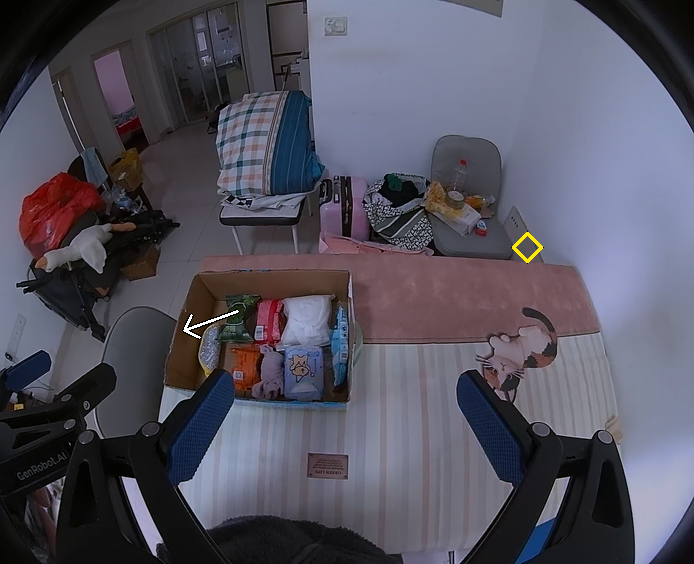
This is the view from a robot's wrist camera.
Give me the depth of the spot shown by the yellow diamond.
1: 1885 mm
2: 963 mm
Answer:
2
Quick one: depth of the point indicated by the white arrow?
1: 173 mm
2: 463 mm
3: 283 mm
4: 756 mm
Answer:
2
